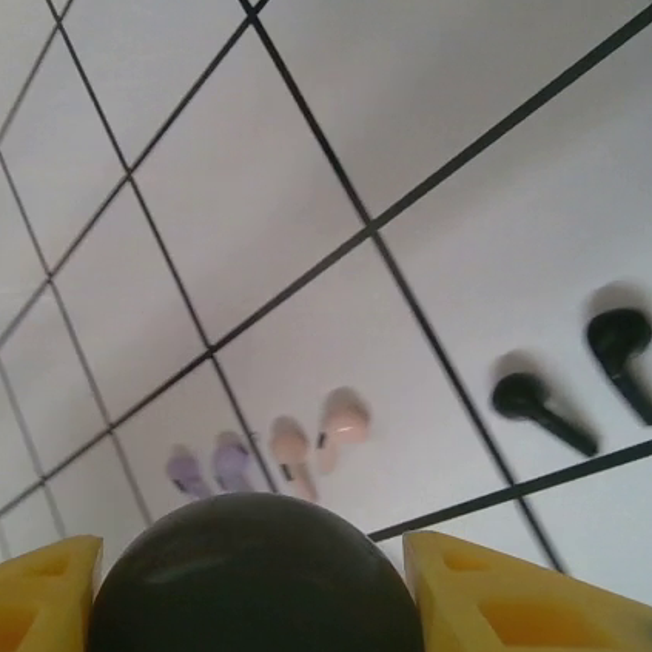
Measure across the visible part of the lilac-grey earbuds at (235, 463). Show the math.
Real size ~ 1.8 cm
Edge pixels: (213, 463), (252, 463)
Apparent size = 252 - 213 = 39 px
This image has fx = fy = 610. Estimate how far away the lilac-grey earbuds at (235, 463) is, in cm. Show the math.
Depth = focal length * real size / apparent size = 610 * 1.8 / 39 = 28.2 cm
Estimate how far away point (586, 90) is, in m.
0.165
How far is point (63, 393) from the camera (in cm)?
37.7
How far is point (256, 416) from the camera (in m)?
0.268
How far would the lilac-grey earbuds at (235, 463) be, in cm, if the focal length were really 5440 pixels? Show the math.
Depth = focal length * real size / apparent size = 5440 * 1.8 / 39 = 251.1 cm
